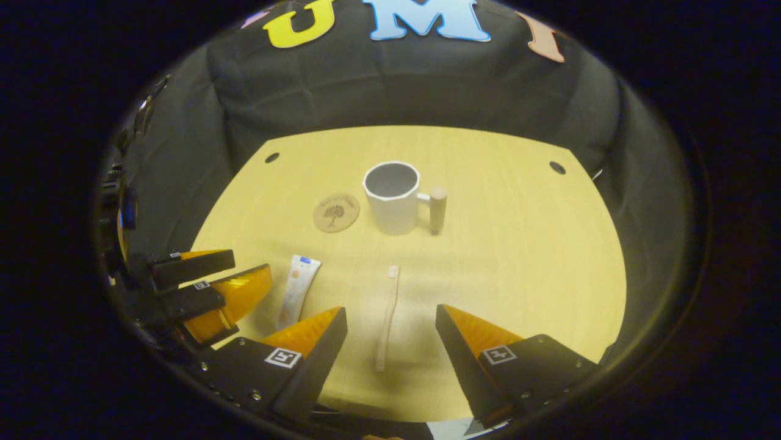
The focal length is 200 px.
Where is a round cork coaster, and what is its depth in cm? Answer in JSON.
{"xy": [336, 211], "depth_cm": 33.7}
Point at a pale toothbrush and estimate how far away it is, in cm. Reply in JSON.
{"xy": [390, 311], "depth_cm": 24.3}
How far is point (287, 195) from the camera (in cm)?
38.3
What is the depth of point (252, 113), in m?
0.604
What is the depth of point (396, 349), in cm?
21.7
